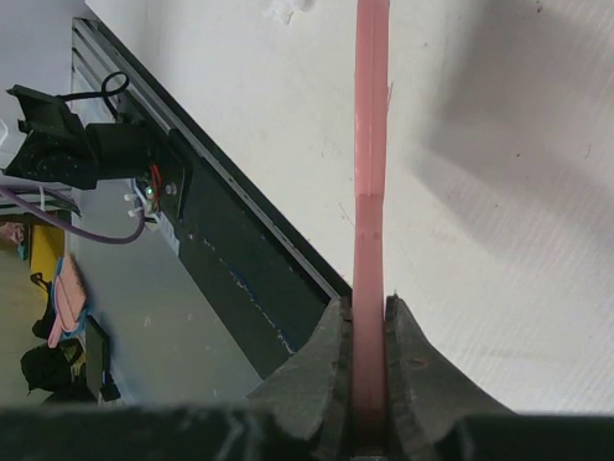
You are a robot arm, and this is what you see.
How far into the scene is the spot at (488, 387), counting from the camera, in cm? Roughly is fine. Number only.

29

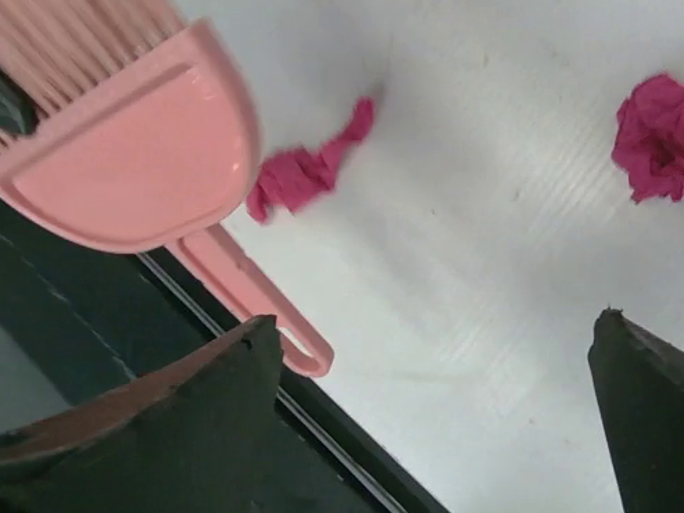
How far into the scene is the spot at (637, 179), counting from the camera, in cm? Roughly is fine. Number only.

24

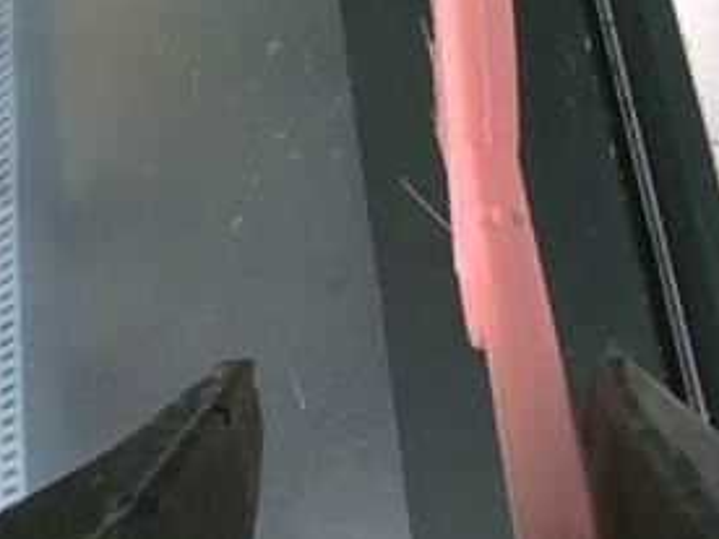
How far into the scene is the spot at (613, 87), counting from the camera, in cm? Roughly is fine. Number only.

41

